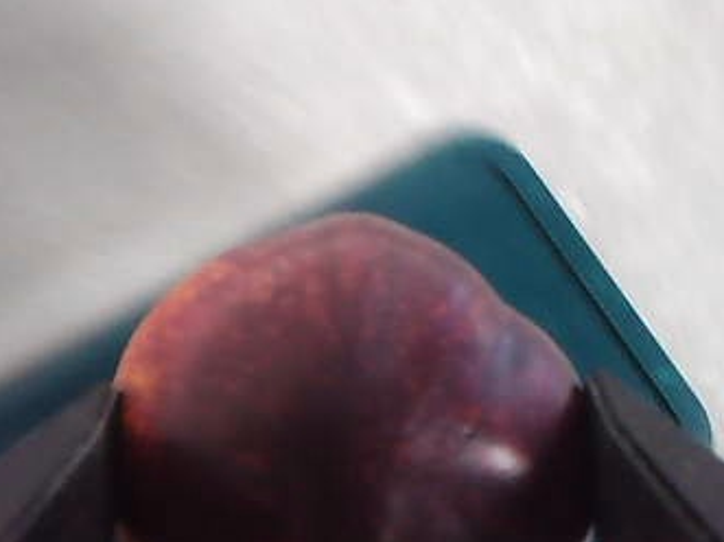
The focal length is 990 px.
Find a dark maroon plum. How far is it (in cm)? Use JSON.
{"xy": [353, 486], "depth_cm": 10.1}
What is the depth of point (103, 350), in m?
0.355
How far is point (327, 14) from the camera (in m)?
0.423
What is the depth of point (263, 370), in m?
0.107
